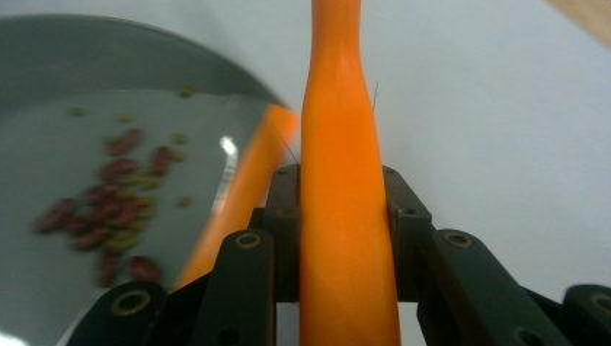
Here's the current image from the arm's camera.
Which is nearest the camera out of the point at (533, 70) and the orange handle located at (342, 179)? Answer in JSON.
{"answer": "orange handle located at (342, 179)"}

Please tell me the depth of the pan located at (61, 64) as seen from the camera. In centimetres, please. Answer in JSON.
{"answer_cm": 16.6}

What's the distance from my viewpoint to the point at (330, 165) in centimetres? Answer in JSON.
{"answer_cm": 8.8}

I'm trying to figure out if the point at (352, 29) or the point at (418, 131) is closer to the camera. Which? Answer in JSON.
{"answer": "point at (352, 29)"}

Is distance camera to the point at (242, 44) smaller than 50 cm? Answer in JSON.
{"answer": true}

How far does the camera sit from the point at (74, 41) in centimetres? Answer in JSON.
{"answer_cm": 17.2}

